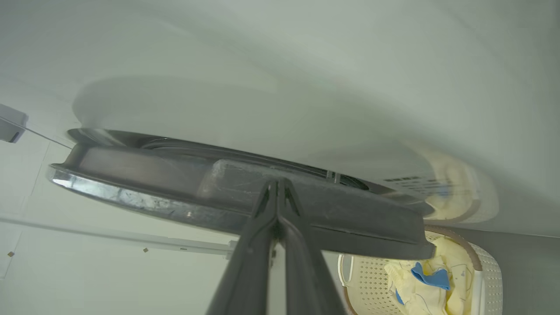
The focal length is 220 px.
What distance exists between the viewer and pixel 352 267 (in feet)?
1.752

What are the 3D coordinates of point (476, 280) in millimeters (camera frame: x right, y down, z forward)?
(327, 206, 347)

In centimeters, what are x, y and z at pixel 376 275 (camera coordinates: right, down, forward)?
(22.6, 28.0, 50.5)

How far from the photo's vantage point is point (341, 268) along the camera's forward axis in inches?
21.18

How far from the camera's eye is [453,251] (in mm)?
374

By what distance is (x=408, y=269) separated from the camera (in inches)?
17.29

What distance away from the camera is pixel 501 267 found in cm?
38.1

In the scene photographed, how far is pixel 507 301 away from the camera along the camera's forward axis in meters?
0.357

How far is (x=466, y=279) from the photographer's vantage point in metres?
0.354

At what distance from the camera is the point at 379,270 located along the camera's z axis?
0.507m

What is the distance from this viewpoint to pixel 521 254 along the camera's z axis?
0.363 meters
